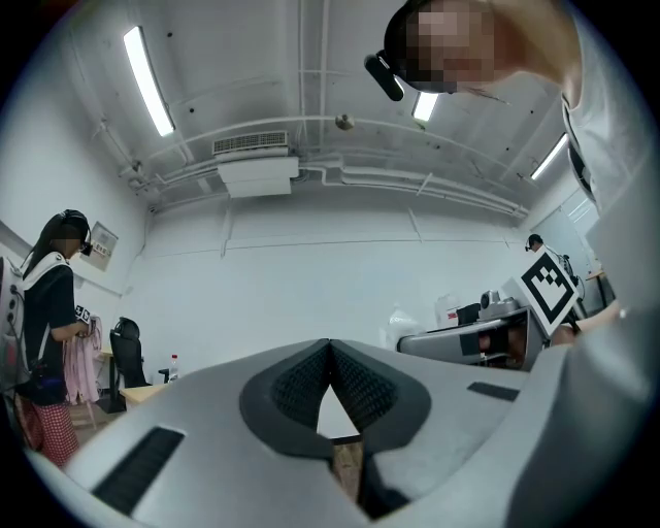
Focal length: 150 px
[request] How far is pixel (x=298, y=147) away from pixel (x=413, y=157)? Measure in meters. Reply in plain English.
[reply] Somewhere around 1.75 meters.
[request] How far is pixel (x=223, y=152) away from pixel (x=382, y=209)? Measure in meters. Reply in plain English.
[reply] Somewhere around 2.33 meters.
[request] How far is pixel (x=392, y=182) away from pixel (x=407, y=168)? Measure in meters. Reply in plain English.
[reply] Somewhere around 0.39 meters.
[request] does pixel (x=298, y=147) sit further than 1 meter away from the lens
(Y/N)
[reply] Y
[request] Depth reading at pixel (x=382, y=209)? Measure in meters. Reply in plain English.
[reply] Maybe 2.35 meters.
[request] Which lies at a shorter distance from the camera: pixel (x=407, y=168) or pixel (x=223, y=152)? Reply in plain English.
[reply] Pixel (x=223, y=152).
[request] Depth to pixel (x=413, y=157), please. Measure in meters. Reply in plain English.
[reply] Around 2.02 meters.
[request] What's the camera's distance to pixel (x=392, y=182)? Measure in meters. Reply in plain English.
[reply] 1.95 meters, roughly.
